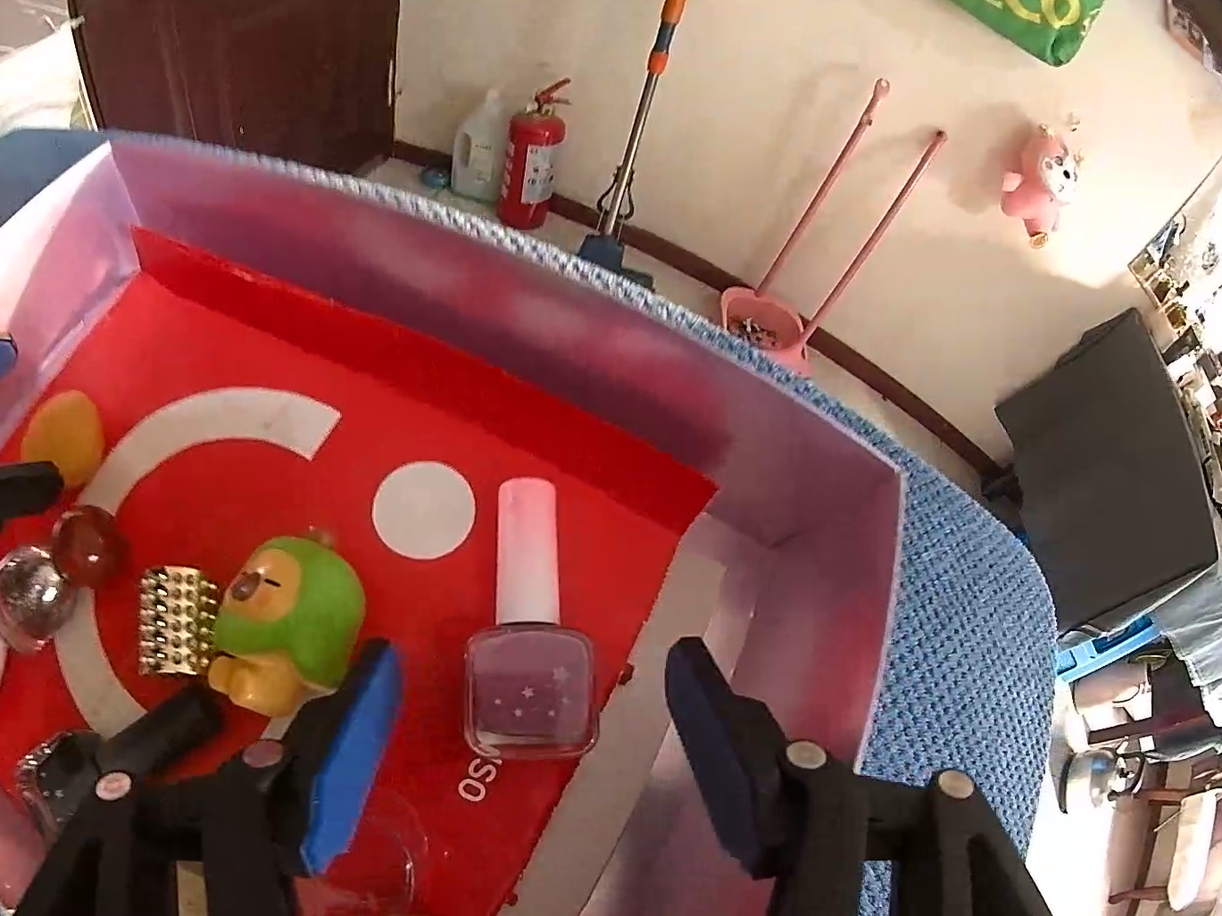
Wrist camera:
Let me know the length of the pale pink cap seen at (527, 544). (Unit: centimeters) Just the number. 4.1
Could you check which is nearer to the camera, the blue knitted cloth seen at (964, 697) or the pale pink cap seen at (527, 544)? pale pink cap
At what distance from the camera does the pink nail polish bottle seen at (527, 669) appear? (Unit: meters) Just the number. 0.135
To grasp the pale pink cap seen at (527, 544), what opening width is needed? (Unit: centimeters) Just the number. 1.7
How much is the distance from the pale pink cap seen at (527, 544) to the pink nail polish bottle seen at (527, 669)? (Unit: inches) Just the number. 1.4
